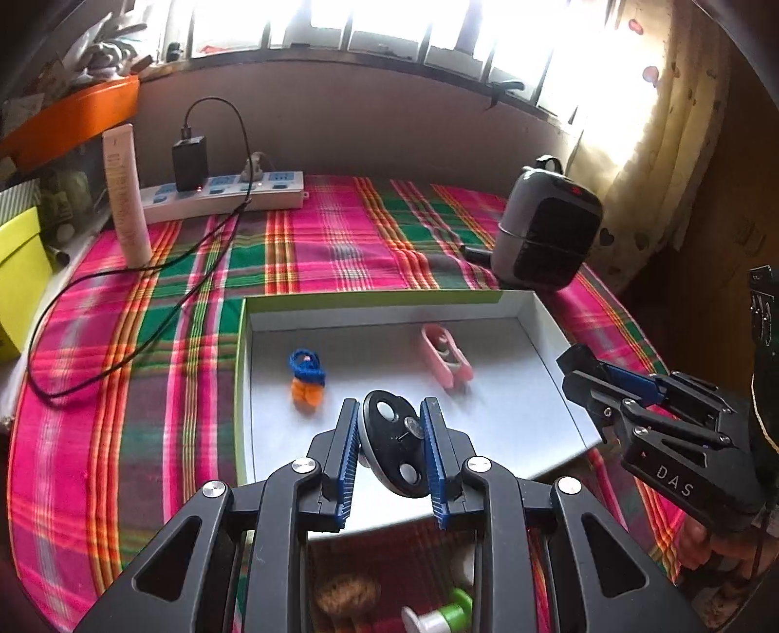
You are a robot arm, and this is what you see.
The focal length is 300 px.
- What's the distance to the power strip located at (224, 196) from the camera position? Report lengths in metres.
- 0.293 m
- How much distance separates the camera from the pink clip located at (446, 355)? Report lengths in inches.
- 8.3 in
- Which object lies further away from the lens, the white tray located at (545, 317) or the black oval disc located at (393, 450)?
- The white tray
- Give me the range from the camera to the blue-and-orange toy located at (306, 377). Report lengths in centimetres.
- 16.9 cm
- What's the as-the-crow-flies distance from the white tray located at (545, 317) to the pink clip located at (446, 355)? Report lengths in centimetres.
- 10.5 cm
